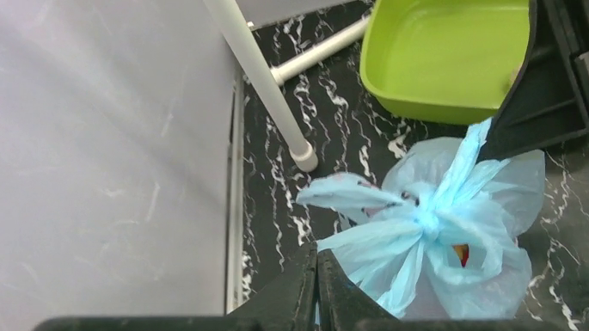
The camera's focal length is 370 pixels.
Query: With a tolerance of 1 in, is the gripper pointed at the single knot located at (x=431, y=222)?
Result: No.
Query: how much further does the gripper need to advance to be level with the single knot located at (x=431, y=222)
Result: Approx. 0.053 m.
